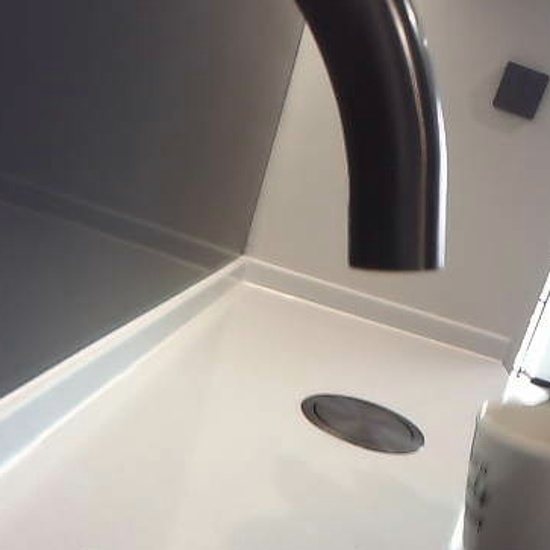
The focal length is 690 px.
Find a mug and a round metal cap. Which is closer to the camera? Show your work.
Mug: at (541, 496), depth ≈ 37.5 cm
Round metal cap: at (364, 421), depth ≈ 89.8 cm
Depths: 37.5 < 89.8
Closer: mug
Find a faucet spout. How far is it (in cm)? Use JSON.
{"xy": [385, 114], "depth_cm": 14.6}
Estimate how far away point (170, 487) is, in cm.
60.8
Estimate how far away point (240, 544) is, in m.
0.559
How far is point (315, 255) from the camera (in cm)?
139.8
